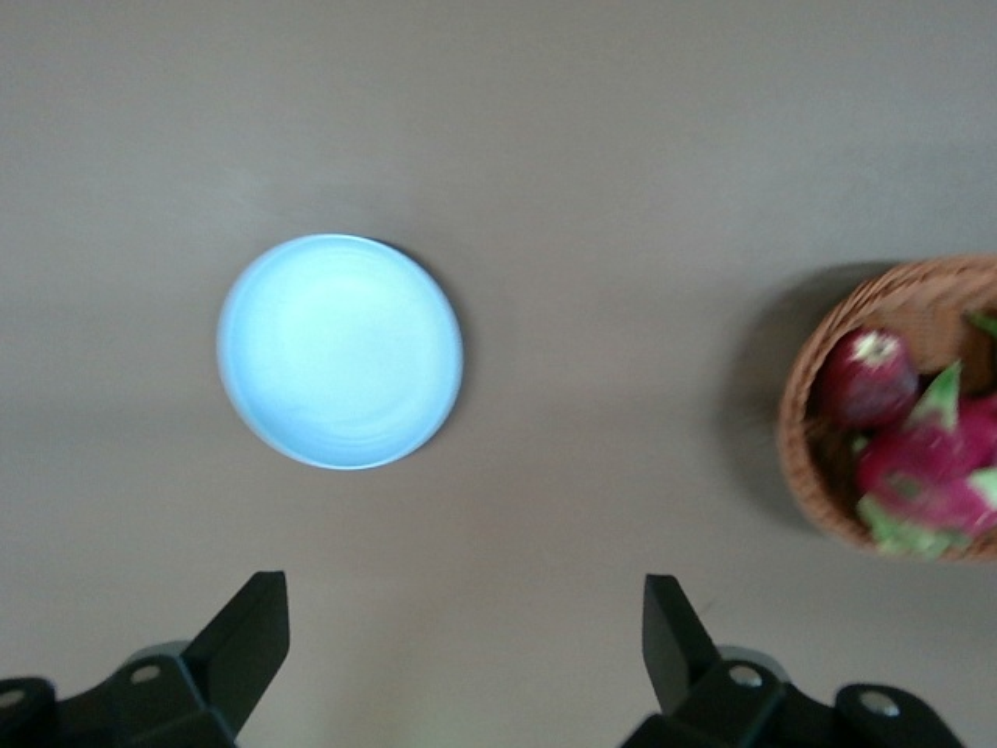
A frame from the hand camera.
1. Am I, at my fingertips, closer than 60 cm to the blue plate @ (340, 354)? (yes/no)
yes
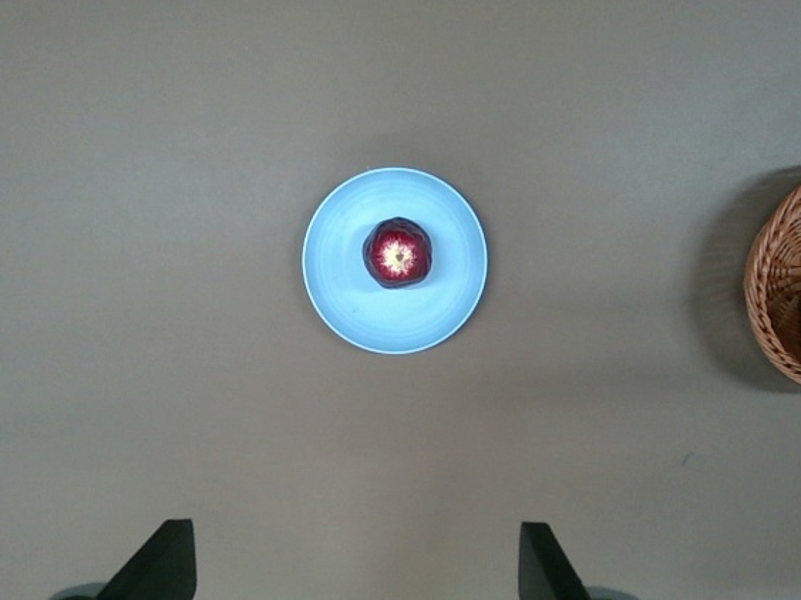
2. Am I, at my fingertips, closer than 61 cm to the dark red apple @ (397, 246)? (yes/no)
yes
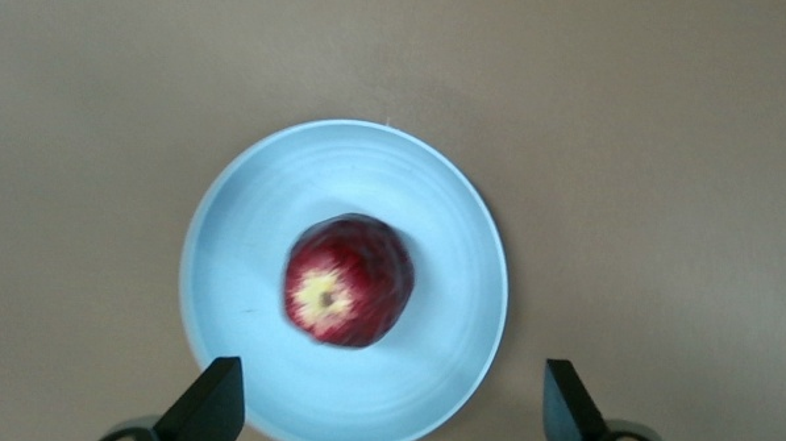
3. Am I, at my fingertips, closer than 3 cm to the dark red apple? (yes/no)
no
